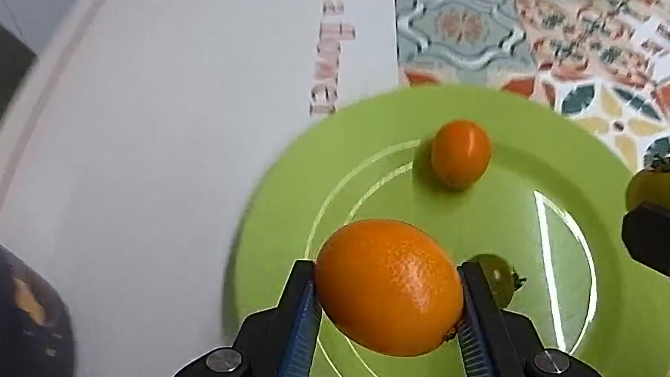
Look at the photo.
Before I pick it up, is the small orange tomato wider than 6 cm?
a) Yes b) No
Answer: b
Please give distance of the green plate located at (608, 324) from the small orange tomato located at (461, 152).
a) 5.3 cm b) 11.4 cm c) 2.4 cm
Answer: b
Say the depth of the small orange tomato.
a) 42.7 cm b) 22.8 cm
Answer: b
